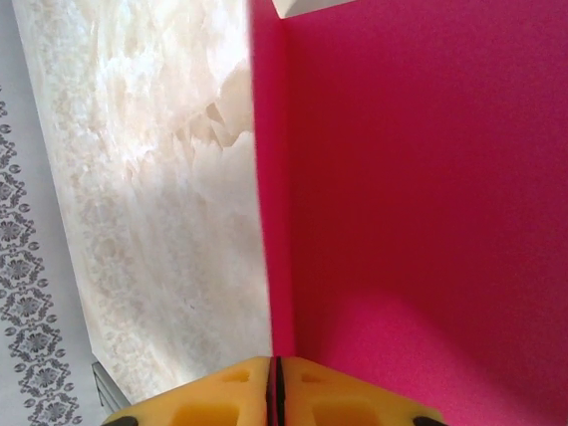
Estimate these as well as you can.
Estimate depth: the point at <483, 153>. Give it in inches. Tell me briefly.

That's 3.4 inches.

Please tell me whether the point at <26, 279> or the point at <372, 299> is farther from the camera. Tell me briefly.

The farther one is the point at <26, 279>.

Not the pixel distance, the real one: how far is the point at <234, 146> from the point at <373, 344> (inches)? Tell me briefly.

Just about 3.7 inches.

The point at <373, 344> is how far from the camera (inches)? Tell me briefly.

About 4.7 inches.

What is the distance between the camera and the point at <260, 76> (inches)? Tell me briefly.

Depth: 5.5 inches.

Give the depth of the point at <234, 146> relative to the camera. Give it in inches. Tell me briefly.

Somewhere near 6.5 inches.

